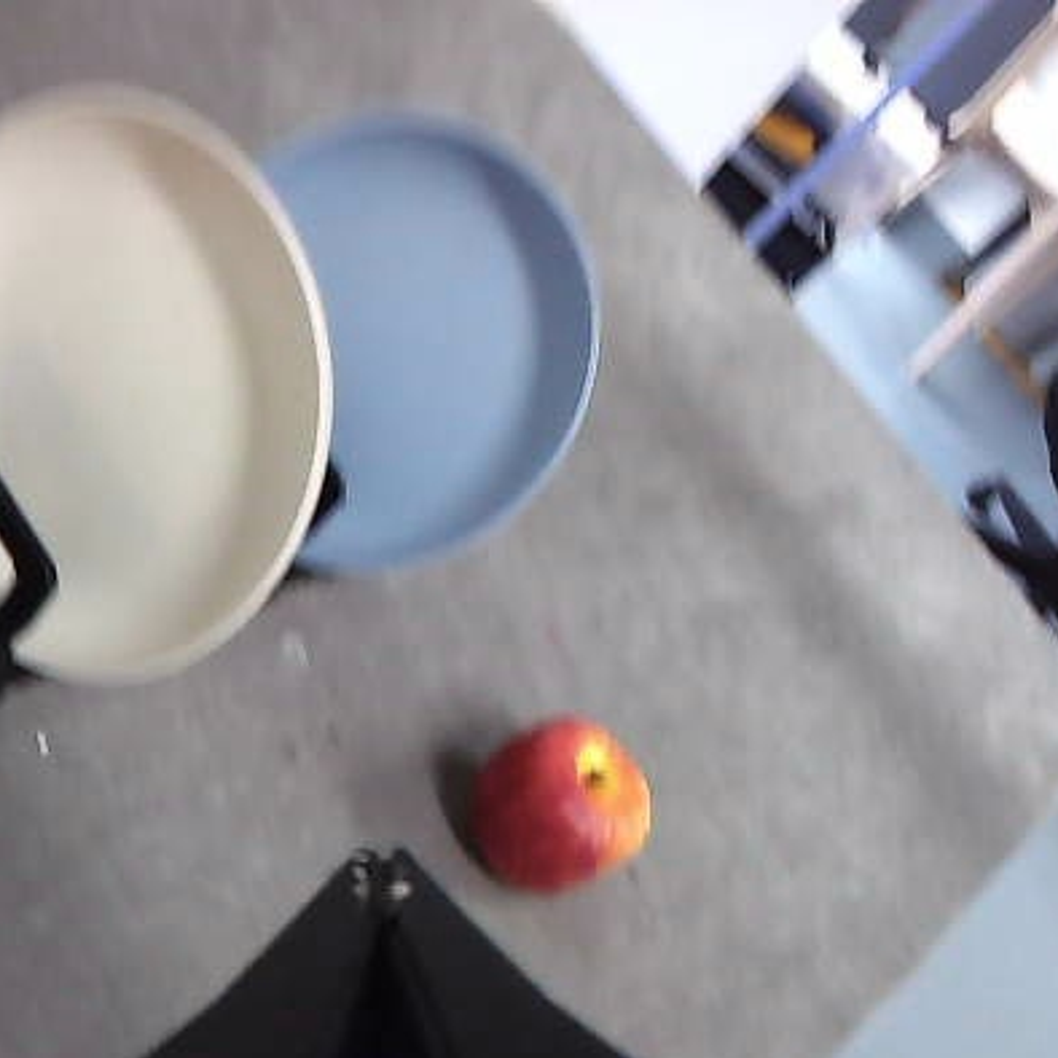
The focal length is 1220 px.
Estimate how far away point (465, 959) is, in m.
0.103
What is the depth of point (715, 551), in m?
0.747
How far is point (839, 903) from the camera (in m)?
0.642
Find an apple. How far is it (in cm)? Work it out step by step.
Position in the image: (559, 793)
Edges: (478, 845), (637, 766)
Apparent span = √((637 − 478)² + (845 − 766)²) = 178 px
True span ≈ 7.6 cm
Distance from the camera = focal length × true span / apparent span = 1220 × 7.6 / 178 = 52.1 cm
